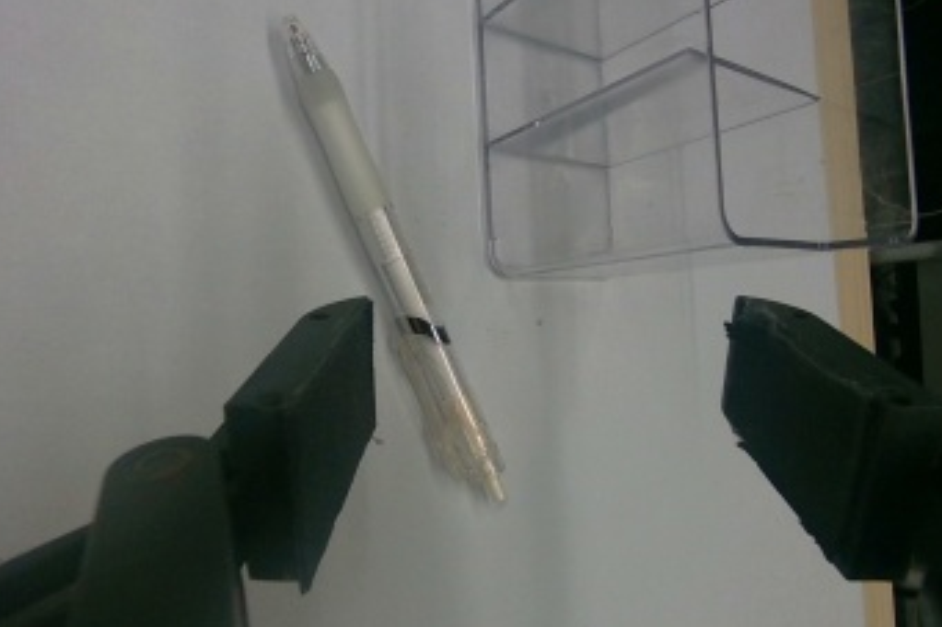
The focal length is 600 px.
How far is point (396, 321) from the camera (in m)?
0.17
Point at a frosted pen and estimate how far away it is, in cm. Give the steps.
Pixel: (462, 446)
Endpoints: (285, 32), (482, 492)
Apparent span = √((482 - 285)² + (492 - 32)²) = 500 px
Physical span ≈ 14.2 cm
Depth = focal length · physical span / apparent span = 600 · 14.2 / 500 = 17.0 cm
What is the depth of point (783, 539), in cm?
28.1
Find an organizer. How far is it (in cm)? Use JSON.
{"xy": [686, 136], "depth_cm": 12.9}
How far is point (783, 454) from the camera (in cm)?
8.3
